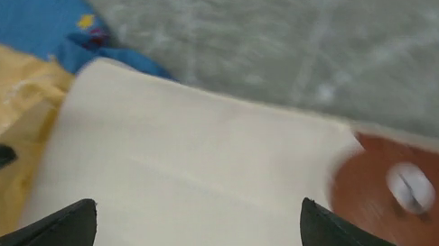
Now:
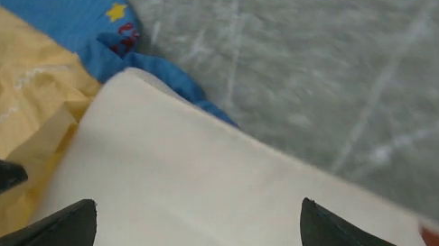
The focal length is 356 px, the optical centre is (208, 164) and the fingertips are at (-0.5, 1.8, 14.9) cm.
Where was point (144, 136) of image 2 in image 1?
[116, 107]
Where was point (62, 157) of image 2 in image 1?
[47, 139]
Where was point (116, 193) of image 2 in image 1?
[97, 157]
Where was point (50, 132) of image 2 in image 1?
[33, 117]
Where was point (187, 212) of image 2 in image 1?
[159, 161]
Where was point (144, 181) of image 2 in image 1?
[119, 142]
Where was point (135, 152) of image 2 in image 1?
[110, 121]
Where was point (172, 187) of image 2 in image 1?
[143, 143]
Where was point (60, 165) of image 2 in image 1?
[46, 146]
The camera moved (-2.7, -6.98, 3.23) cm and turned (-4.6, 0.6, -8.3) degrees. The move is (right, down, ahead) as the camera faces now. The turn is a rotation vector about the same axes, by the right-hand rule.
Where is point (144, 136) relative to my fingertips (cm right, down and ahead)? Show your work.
Match in image 1: (116, 107)
Lens distortion: small
Without the rotation = (116, 107) rotated by (4.6, -0.6, 8.3) degrees = (122, 64)
Disparity in y = 64 - 136 = -72 px
Pixels from centre = 64 - 164 = -100 px
Depth = (focal length × move down - pixels from centre × move ahead) / disparity = (356 × (-6.98) - (-100) × 3.23) / (-72) = (-2484.88 - (-323)) / (-72) = -2161.88 / (-72) = 30.0 cm
Right of the camera = (x - centre x) × depth / focal length = (144 - 208) × 30.0 / 356 = -5.4 cm
Down from the camera = (y - centre y) × depth / focal length = (136 - 164) × 30.0 / 356 = -2.4 cm
Offset = (right, down, depth) - fingertips = (-5.4, -2.4, 30.0) - (-0.5, 1.8, 14.9) = (-4.9, -4.2, 15.1) cm
If I closed now, would that point be between the fingertips? no
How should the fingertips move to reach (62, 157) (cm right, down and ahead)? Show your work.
Match in image 1: (47, 139)
Lens distortion: small
Without the rotation = (47, 139) rotated by (4.6, -0.6, 8.3) degrees = (48, 86)
Disparity in y = 86 - 157 = -71 px
Pixels from centre = 86 - 164 = -78 px
Depth = (focal length × move down - pixels from centre × move ahead) / disparity = (356 × (-6.98) - (-78) × 3.23) / (-71) = (-2484.88 - (-251.94)) / (-71) = -2232.94 / (-71) = 31.4 cm
Right of the camera = (x - centre x) × depth / focal length = (62 - 208) × 31.4 / 356 = -12.9 cm
Down from the camera = (y - centre y) × depth / focal length = (157 - 164) × 31.4 / 356 = -0.6 cm
Offset = (right, down, depth) - fingertips = (-12.9, -0.6, 31.4) - (-0.5, 1.8, 14.9) = (-12.4, -2.4, 16.5) cm
If I closed now, would that point be between the fingertips? no
